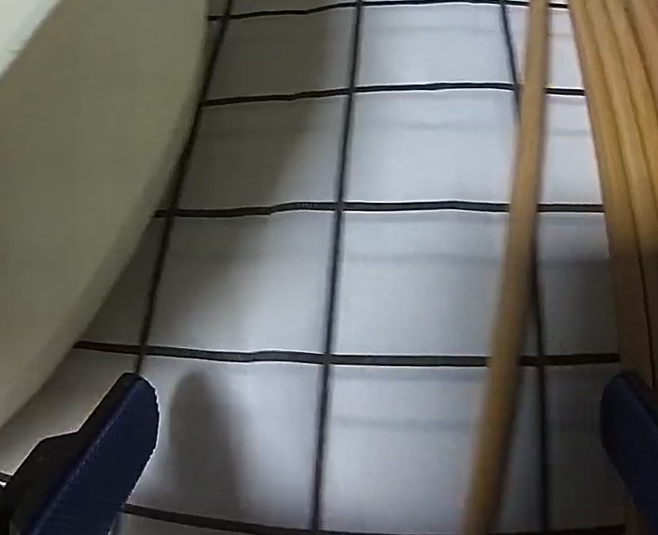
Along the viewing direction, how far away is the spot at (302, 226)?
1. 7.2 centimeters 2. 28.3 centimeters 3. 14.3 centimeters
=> 3
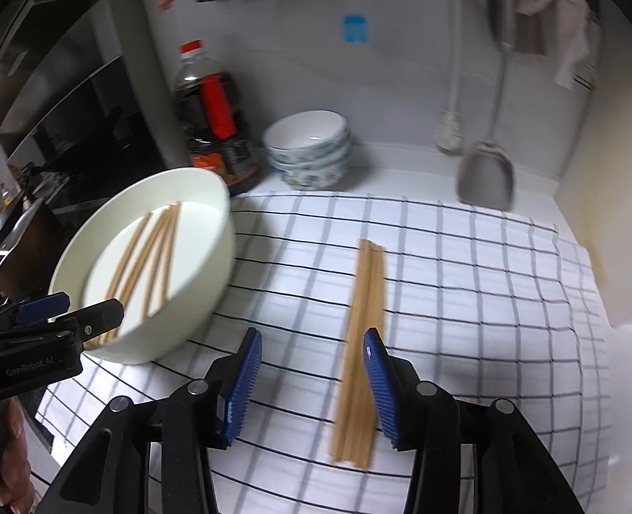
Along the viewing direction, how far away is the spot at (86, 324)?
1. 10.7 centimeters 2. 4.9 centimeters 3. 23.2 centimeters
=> 1
